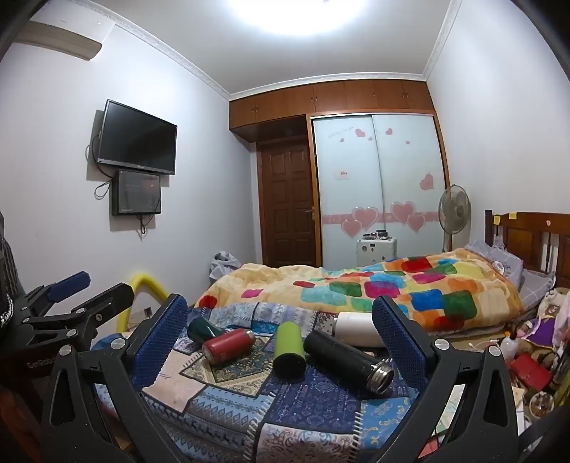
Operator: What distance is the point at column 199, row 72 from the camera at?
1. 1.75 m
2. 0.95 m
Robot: 1. 1.75 m
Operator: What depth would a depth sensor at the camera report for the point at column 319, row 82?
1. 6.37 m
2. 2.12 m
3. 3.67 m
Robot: 2. 2.12 m
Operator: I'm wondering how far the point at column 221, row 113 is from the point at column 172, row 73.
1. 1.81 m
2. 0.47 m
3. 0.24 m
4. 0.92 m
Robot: 4. 0.92 m
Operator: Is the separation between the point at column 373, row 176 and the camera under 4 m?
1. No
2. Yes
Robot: 2. Yes
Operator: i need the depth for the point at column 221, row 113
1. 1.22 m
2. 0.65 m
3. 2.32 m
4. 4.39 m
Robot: 3. 2.32 m
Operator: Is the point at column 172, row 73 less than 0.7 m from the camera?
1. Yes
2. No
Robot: 2. No
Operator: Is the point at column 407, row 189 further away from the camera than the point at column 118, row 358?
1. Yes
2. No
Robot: 1. Yes
